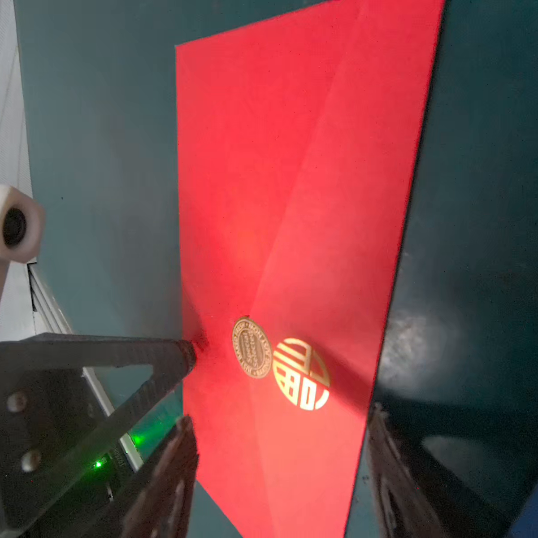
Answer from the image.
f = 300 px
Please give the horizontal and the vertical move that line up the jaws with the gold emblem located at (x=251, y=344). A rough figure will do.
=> 1 centimeter left, 0 centimeters up
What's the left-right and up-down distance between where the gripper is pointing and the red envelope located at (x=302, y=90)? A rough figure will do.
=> 1 centimeter right, 9 centimeters up
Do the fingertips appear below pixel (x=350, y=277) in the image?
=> yes
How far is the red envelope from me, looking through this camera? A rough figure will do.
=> ~9 centimeters
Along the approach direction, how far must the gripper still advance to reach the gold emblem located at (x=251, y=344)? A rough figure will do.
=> ~4 centimeters
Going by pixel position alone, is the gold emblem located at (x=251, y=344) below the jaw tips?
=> no
